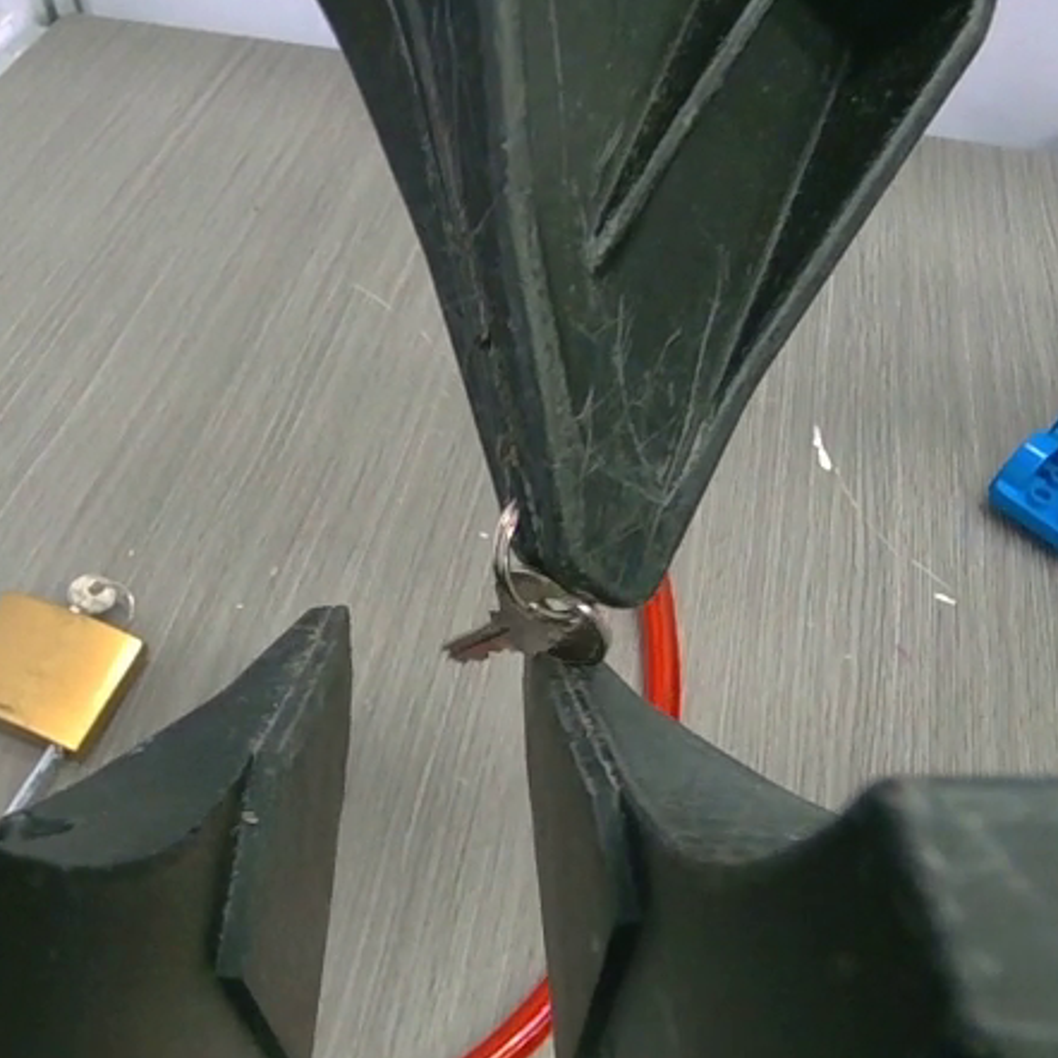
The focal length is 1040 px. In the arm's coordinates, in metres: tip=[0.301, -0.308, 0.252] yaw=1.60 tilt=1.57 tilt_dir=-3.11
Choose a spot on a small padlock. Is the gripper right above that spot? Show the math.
Small padlock: pixel (46, 661)
Spot straight below the gripper: (477, 1039)
Error right in the picture: about -0.163 m
Error up in the picture: about 0.130 m
Picture right, in the arm's axes = (cos(yaw), sin(yaw)) = (cos(1.60), sin(1.60)) = (-0.029, 1.000)
Picture up, in the arm's axes = (-sin(yaw), cos(yaw)) = (-1.000, -0.029)
Move = error right * picture right + error up * picture up = -0.163 * (-0.029, 1.000) + 0.130 * (-1.000, -0.029) = (-0.125, -0.167) m
New position = tip + move = (0.301, -0.308) + (-0.125, -0.167) = (0.176, -0.475) m
Distance to move = sqrt((-0.125)^2 + (-0.167)^2) = 0.209 m
Lined up (within 0.02 m)? 0.209 >= 0.02, so no
